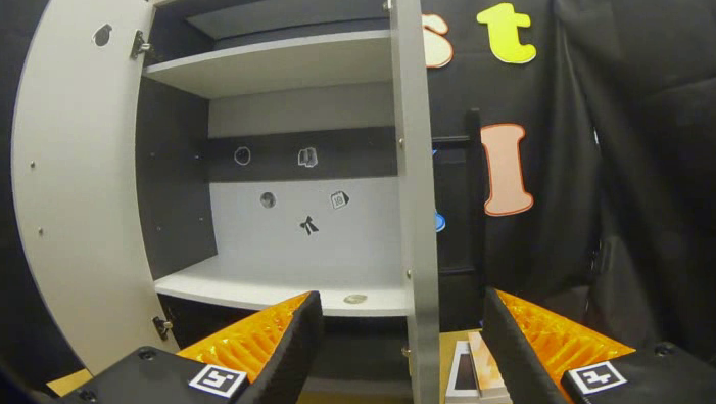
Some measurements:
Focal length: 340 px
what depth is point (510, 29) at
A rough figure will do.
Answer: approximately 883 millimetres
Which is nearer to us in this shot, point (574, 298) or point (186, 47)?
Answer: point (186, 47)
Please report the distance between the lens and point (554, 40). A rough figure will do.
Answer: approximately 861 millimetres
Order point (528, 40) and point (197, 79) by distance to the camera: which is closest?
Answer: point (197, 79)
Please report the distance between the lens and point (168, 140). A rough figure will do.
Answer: approximately 562 millimetres
